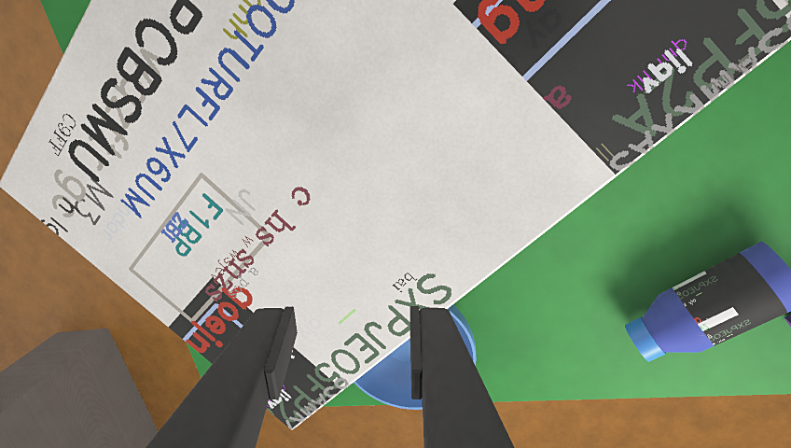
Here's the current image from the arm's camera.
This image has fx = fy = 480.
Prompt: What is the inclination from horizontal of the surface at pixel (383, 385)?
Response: ~70°.

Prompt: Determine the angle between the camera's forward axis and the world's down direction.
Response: ~25°.

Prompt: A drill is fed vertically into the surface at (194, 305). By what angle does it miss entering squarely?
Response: ~0°.

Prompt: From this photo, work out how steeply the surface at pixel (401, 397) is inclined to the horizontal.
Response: ~80°.

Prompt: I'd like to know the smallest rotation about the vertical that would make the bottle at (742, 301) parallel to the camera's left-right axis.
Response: ~41°.

